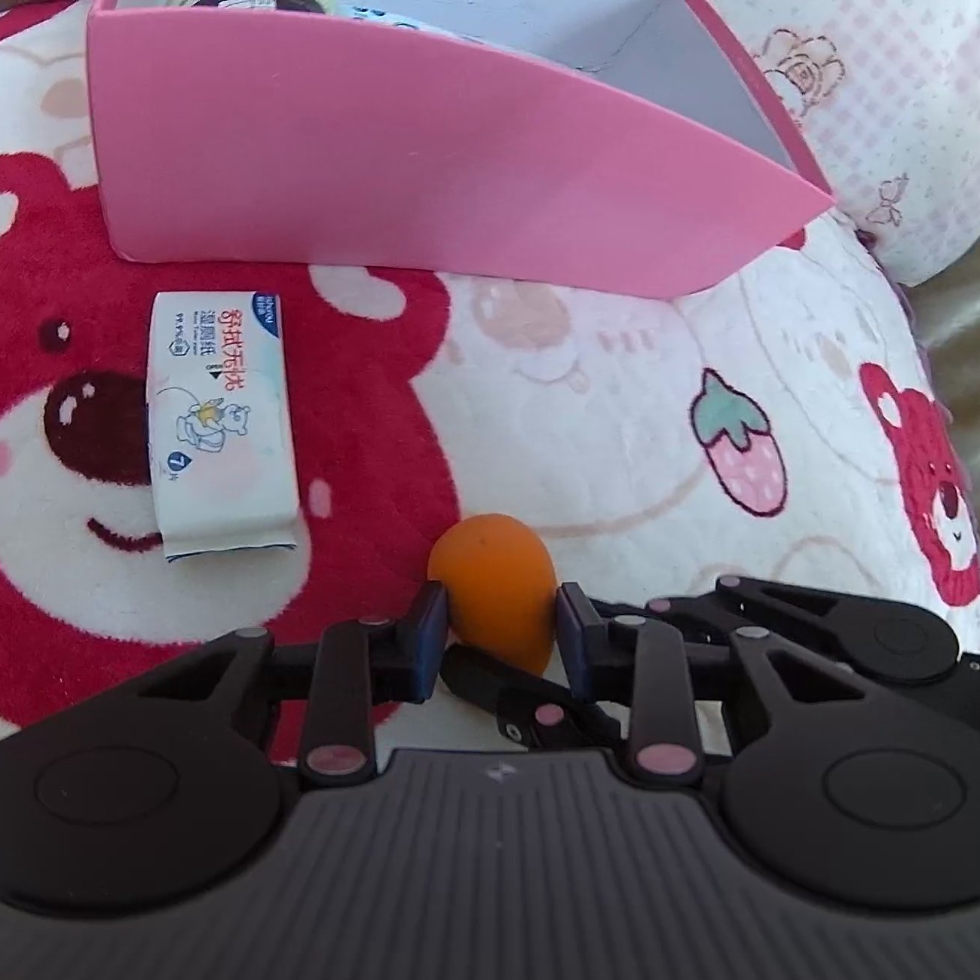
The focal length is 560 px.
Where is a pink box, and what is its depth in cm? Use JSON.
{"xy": [251, 134], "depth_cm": 12.9}
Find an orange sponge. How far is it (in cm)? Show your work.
Position in the image: (494, 566)
Endpoints: (471, 644), (528, 527)
Apparent size = √((528 - 471)² + (644 - 527)²) = 130 px
True size ≈ 3.8 cm
Depth = focal length · true size / apparent size = 560 · 3.8 / 130 = 16.4 cm
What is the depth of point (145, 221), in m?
0.148
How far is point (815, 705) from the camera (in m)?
0.065
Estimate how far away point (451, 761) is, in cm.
6.1
